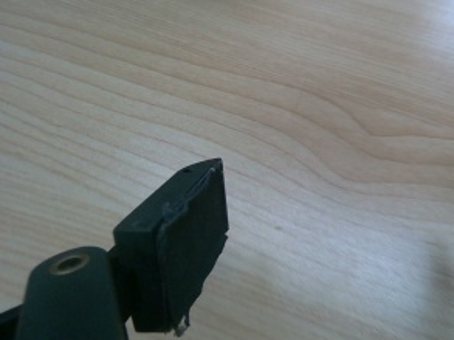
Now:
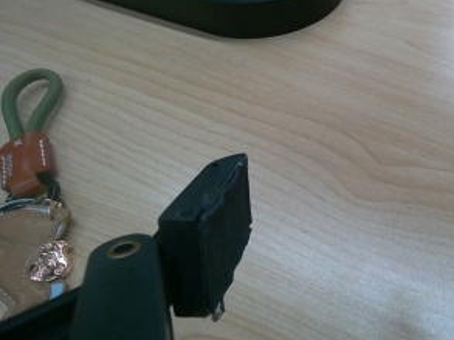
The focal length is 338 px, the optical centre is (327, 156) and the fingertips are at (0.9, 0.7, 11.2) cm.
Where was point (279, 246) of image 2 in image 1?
[244, 249]
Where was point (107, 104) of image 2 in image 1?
[16, 76]
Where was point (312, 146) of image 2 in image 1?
[283, 117]
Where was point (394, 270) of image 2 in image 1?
[397, 273]
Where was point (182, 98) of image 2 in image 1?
[116, 65]
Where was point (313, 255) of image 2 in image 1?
[290, 259]
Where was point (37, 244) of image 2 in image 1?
out of view
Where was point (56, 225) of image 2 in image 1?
out of view
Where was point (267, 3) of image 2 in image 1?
out of view
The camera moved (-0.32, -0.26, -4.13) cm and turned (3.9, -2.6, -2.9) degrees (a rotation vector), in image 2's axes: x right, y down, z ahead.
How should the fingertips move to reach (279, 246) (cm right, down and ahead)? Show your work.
Same point in image 1: (244, 249)
Lens distortion: small
Corrected for the turn = (244, 249) rotated by (-3.9, 2.6, 2.9) degrees = (253, 269)
Disparity in x = 253 - 279 = -26 px
Pixels from centre = 253 - 327 = -74 px
Depth = (focal length · move right - pixels from centre · move ahead) / disparity = (338 · (-0.32) - (-74) · (-4.13)) / (-26) = (-108.16 - 305.62) / (-26) = -413.78 / (-26) = 15.9 cm
Right of the camera = (x - centre x) · depth / focal length = (279 - 327) · 15.9 / 338 = -2.3 cm
Down from the camera = (y - centre y) · depth / focal length = (246 - 156) · 15.9 / 338 = 4.2 cm
From the fingertips = (right, down, depth) - fingertips = (-2.3, 4.2, 15.9) - (0.9, 0.7, 11.2) = (-3.2, 3.5, 4.7) cm
Between the fingers? no
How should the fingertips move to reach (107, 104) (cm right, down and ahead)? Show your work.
Same point in image 1: (16, 76)
Lens distortion: small
Corrected for the turn = (16, 76) rotated by (-3.9, 2.6, 2.9) degrees = (51, 88)
Disparity in x = 51 - 107 = -56 px
Pixels from centre = 51 - 327 = -276 px
Depth = (focal length · move right - pixels from centre · move ahead) / disparity = (338 · (-0.32) - (-276) · (-4.13)) / (-56) = (-108.16 - 1139.88) / (-56) = -1248.04 / (-56) = 22.3 cm
Right of the camera ≈ -14.7 cm
Down from the camera ≈ -3.4 cm
From the fingertips = (right, down, depth) - fingertips = (-14.7, -3.4, 22.3) - (0.9, 0.7, 11.2) = (-15.6, -4.1, 11.1) cm
Between the fingers? no
